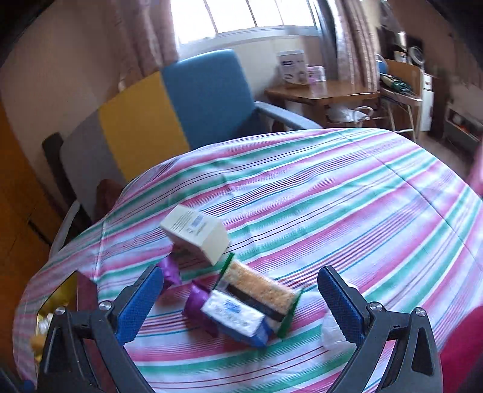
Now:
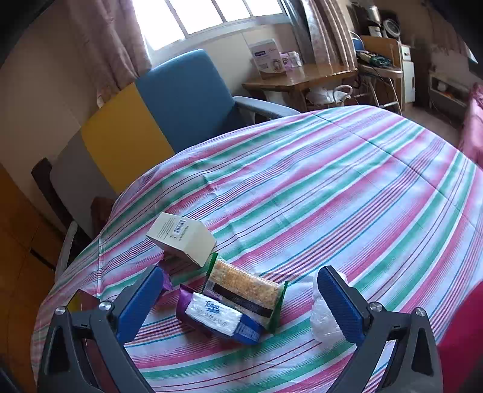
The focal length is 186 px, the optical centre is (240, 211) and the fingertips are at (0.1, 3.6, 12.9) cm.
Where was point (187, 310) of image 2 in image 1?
[203, 308]
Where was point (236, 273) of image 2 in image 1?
[253, 275]
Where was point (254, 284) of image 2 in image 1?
[271, 288]
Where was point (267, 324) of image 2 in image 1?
[277, 328]
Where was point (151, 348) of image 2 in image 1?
[148, 341]
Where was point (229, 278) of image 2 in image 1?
[245, 279]
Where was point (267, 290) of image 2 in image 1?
[282, 294]
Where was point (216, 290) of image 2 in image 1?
[230, 290]
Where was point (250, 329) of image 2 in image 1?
[264, 332]
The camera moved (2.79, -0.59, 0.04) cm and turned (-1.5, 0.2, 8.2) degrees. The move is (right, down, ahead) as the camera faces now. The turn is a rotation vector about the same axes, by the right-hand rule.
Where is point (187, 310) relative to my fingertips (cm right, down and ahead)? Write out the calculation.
In image 1: (203, 308)
Lens distortion: too large to triangulate
Estimated depth ≈ 14.7 cm
Right of the camera ≈ -4.8 cm
Down from the camera ≈ 9.1 cm
From the fingertips = (right, down, depth) - fingertips = (-4.8, 9.1, 14.7) - (0.1, 3.6, 12.9) = (-4.9, 5.5, 1.8) cm
Is that point where the fingertips would close? no
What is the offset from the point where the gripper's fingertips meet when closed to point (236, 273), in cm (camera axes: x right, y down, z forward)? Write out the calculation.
In image 1: (253, 275)
Lens distortion: small
With the camera's turn undone = (253, 275) rotated by (1.5, -0.2, -8.2) degrees = (261, 267)
Shift in x = 261 - 236 = 25 px
Pixels from centre = 261 - 240 = 21 px
Depth = (focal length × move right - pixels from centre × move ahead) / shift = (186 × 2.79 - 21 × 0.04) / 25 = (518.94 - 0.84) / 25 = 518.1 / 25 = 20.7 cm
Right of the camera ≈ -0.4 cm
Down from the camera ≈ 7.2 cm
From the fingertips = (right, down, depth) - fingertips = (-0.4, 7.2, 20.7) - (0.1, 3.6, 12.9) = (-0.5, 3.6, 7.8) cm
Is that point where the fingertips would close? no
